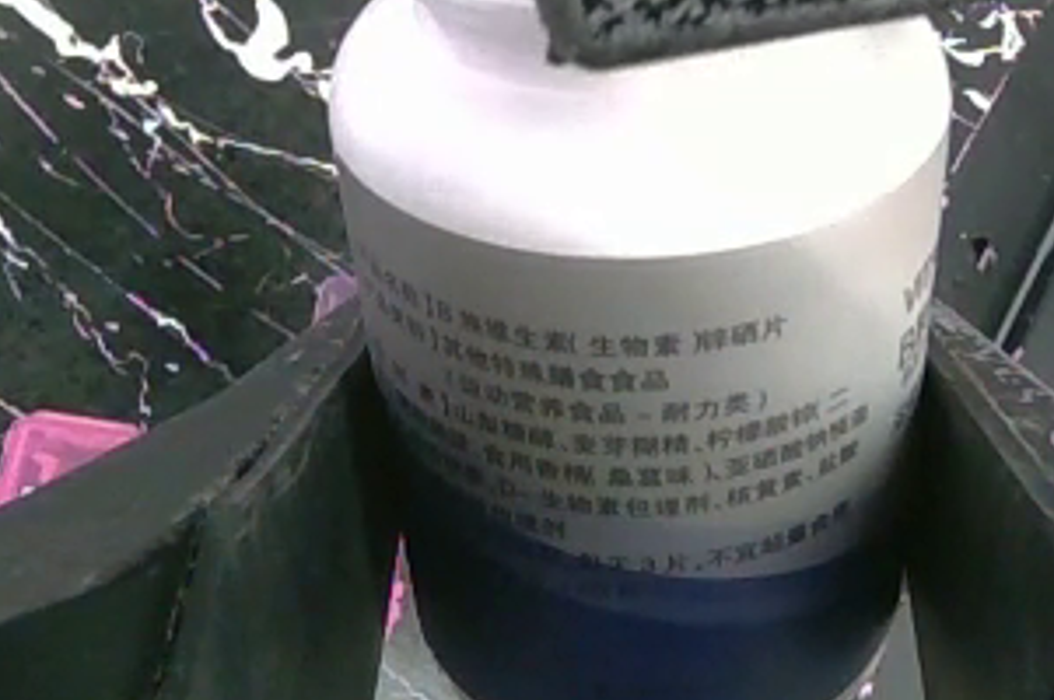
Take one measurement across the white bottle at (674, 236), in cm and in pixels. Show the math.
Actual size: about 4.5 cm
Edge pixels: (348, 236), (936, 236)
Apparent size = 936 - 348 = 588 px
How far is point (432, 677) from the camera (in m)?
0.310
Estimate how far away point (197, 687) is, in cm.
7.9
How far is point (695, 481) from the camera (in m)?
0.102
